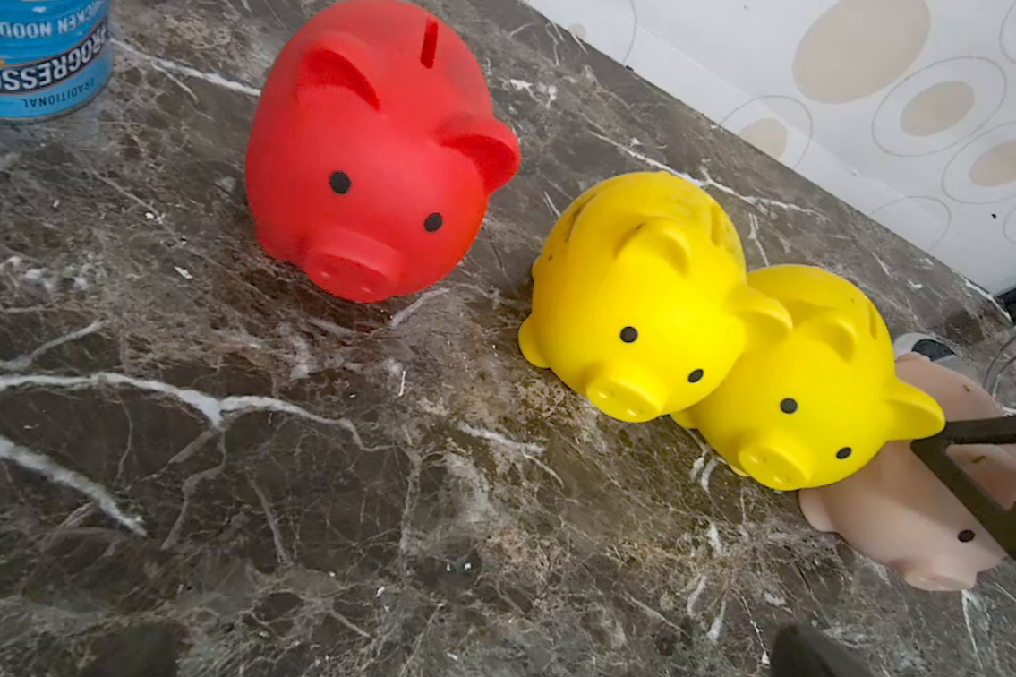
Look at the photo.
Q1. Depth to the red pig, please. I need it in mm. Roughly is fine.
A1. 208

Q2. For a two-finger grasp, how wide is the red pig (mm)? Roughly is fine.
A2. 93

